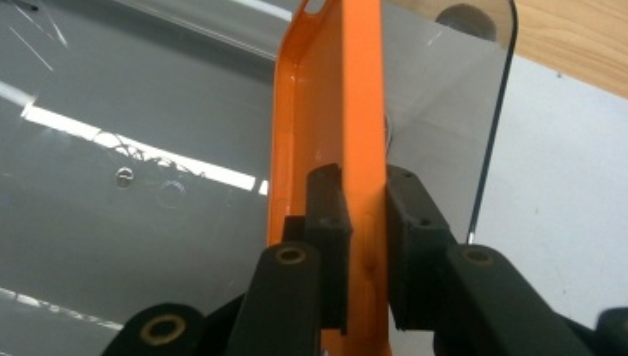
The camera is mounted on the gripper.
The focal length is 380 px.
Question: The spot at (488,191) — depth, in cm? Roughly is fine.
Answer: 20

Question: Depth comparison between the spot at (595,113) and the spot at (429,259): which is farther?
Answer: spot at (595,113)

Question: From this vantage point, how far off is the spot at (98,129), in cm? Roughly is fine.
Answer: 18

Question: Not the pixel distance, the real one: how far is the spot at (98,129) from the spot at (429,259), in cm? Roughly is fine.
Answer: 17

Question: How far does the spot at (604,18) lie from the point of view of this shot, in cm? Roughly is fine.
Answer: 27

Question: Estimate how far the spot at (488,191) lies from the spot at (42,103) in the physical scene. Answer in cm. Roughly is fine.
Answer: 22

Question: Distance of the spot at (42,103) from the lens, in cm? Roughly is fine.
Answer: 18

